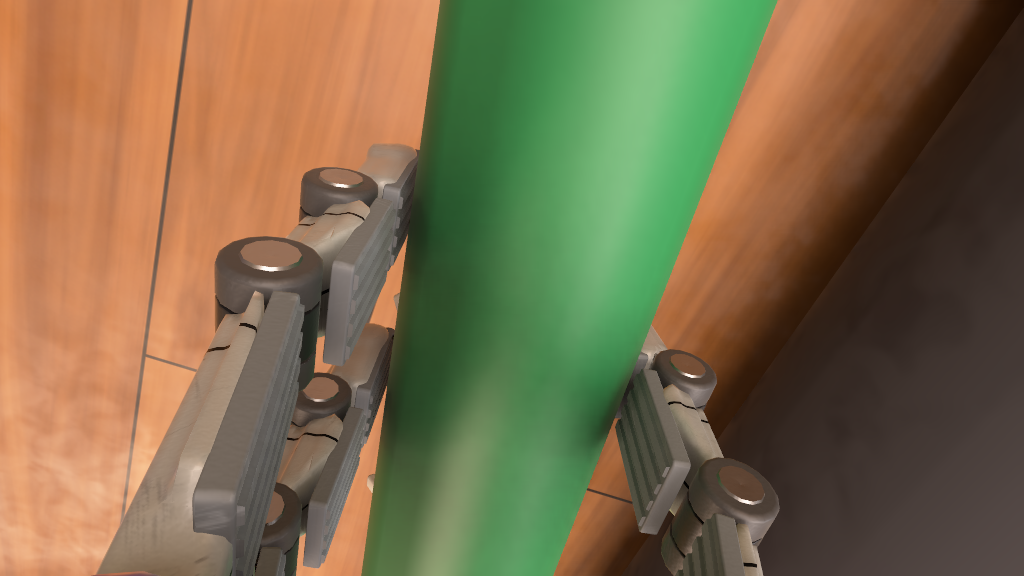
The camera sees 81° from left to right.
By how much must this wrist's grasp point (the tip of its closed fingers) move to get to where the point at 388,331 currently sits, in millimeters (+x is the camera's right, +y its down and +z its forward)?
(-33, 0, 20)

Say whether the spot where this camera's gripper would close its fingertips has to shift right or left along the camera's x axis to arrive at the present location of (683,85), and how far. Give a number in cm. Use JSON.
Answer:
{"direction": "right", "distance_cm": 2.8}

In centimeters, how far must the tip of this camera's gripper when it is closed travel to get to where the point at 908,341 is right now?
17.6

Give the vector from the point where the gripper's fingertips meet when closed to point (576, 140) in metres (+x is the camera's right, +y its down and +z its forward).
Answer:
(0.013, -0.036, -0.059)

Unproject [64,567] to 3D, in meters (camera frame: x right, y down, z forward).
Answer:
(-0.366, 0.229, 0.493)

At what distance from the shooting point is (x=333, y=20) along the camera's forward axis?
0.301 metres

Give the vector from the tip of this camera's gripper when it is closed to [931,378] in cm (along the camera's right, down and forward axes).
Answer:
(15.8, 2.1, 7.0)

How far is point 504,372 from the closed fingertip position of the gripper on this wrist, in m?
0.037

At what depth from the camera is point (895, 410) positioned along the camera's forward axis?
233 millimetres

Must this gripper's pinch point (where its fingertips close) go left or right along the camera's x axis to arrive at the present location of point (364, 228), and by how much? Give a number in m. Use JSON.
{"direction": "left", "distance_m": 0.023}

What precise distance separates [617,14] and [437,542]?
12.2 centimetres

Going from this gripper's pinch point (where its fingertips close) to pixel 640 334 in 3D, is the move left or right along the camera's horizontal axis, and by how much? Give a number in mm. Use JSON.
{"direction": "right", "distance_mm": 29}

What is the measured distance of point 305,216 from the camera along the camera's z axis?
0.387 feet

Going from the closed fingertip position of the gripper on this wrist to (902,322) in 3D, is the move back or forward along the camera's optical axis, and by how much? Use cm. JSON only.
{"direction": "forward", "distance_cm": 8.4}

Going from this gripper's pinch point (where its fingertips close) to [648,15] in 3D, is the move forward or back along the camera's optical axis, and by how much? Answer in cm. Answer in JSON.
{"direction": "back", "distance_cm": 6.9}

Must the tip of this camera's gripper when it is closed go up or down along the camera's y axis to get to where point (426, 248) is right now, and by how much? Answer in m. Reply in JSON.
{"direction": "up", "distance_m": 0.021}

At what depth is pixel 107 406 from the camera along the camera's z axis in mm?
416

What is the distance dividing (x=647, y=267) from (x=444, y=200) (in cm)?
4.0

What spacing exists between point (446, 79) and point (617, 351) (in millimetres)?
61

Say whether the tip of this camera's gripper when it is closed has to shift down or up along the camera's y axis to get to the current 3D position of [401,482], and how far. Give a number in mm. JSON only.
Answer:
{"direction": "down", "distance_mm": 36}
